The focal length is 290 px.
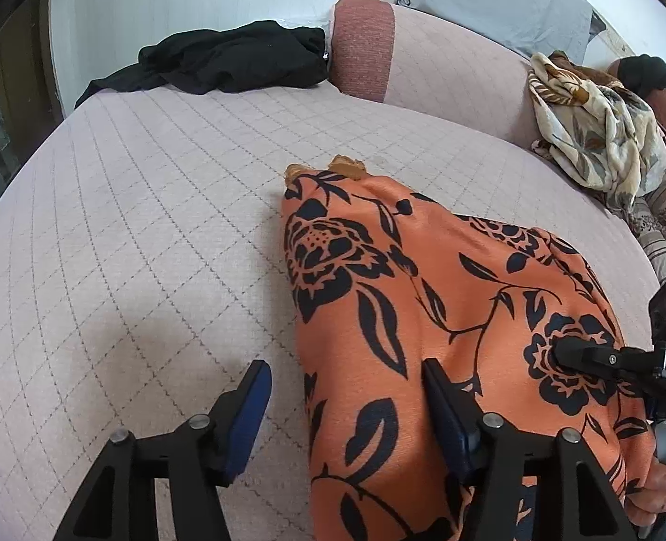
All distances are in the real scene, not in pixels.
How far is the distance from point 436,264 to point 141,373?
0.182 metres

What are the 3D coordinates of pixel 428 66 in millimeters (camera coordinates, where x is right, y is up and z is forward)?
(176, 393, 426)

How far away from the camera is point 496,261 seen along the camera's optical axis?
0.535 feet

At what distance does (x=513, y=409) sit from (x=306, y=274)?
0.117 m

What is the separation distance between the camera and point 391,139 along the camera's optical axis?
34.8 cm

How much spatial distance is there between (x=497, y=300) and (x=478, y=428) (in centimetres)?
9.0

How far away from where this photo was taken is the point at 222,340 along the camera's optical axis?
0.153 m

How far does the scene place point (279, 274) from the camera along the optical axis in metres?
0.187

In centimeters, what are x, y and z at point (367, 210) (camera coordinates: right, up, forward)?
(1.9, 3.4, 15.9)

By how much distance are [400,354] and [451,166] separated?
0.317 m

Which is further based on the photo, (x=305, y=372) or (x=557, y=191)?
(x=557, y=191)

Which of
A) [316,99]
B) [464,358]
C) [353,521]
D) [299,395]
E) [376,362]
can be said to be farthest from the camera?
[316,99]

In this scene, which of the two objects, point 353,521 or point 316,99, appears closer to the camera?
point 353,521

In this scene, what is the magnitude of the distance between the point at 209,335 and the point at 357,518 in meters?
0.126

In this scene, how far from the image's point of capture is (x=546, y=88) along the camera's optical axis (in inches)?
16.07

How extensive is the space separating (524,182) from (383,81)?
0.308 meters

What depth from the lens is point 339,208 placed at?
0.507ft

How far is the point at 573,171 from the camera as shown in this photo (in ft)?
1.421

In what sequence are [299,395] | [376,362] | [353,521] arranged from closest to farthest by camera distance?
[353,521], [376,362], [299,395]

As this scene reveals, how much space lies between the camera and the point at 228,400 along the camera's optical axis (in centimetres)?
8.3

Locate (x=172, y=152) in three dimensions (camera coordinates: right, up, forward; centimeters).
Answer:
(-16.9, 12.7, 25.2)

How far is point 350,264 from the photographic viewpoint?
4.78 inches

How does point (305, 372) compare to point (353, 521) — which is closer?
point (353, 521)
